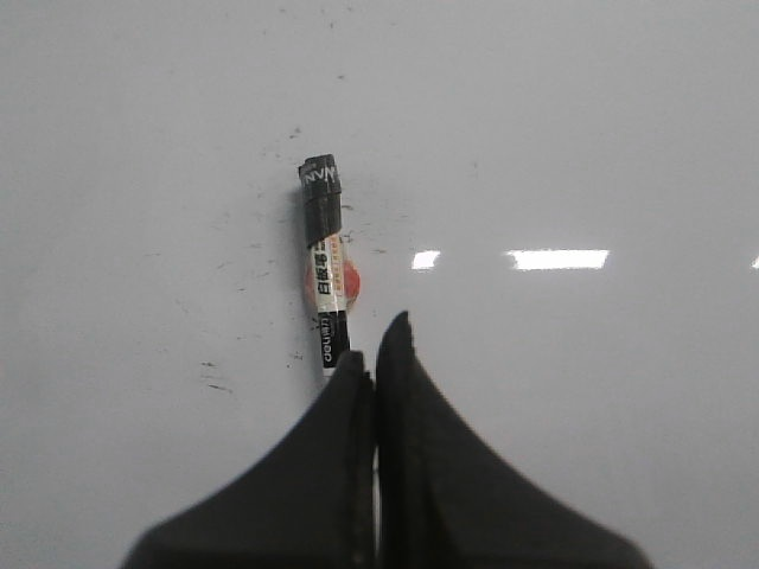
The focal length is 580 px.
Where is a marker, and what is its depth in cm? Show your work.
Pixel: (320, 180)
Opposite edges: (311, 267), (343, 264)
Size in the image = sqrt((343 - 311)^2 + (267 - 264)^2) = 32 px
Actual size: about 1.6 cm
Distance from the camera = focal length * actual size / size in the image = 580 * 1.6 / 32 = 29.0 cm
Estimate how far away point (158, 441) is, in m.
0.333
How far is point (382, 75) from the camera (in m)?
0.336
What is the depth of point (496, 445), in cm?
32.5
